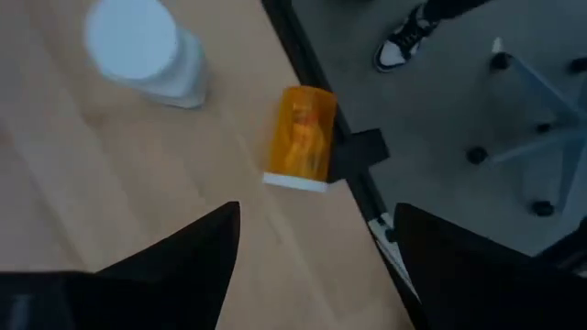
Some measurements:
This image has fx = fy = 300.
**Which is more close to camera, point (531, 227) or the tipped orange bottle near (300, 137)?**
the tipped orange bottle near (300, 137)

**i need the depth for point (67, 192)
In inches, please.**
8.1 in

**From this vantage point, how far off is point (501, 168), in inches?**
47.4 in

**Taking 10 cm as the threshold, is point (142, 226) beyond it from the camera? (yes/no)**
yes

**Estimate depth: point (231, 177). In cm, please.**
22.6 cm

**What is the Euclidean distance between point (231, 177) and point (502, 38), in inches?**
56.1 in

